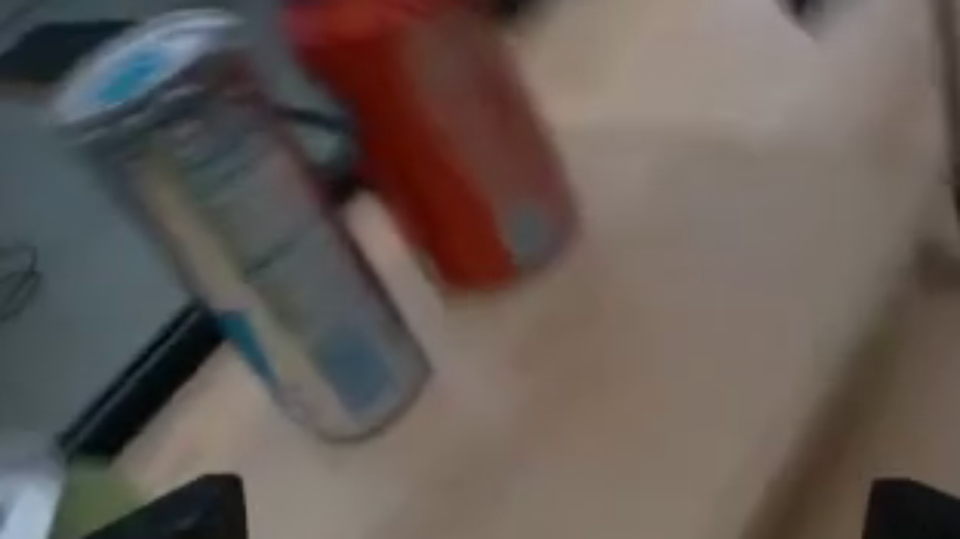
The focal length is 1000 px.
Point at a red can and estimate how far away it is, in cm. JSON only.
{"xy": [389, 1], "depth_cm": 28.5}
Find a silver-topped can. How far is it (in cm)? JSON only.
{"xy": [164, 112], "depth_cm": 25.1}
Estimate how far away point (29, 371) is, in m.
2.305
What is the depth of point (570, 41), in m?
0.559
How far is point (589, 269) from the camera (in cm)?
34.2
